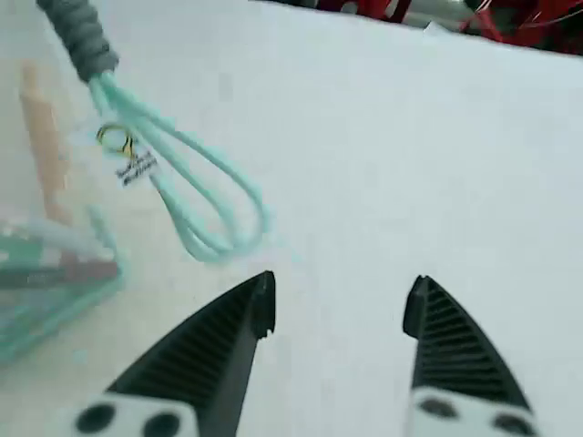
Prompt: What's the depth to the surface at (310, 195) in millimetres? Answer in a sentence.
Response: I'd say 345 mm.

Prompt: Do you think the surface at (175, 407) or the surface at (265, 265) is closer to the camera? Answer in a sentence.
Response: The nearer one is the surface at (175, 407).

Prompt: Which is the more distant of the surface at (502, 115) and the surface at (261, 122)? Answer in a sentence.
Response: The surface at (502, 115) is the farther one.

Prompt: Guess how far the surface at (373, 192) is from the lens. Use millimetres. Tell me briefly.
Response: About 362 mm.

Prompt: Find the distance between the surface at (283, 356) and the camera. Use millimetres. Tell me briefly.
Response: Maybe 288 mm.

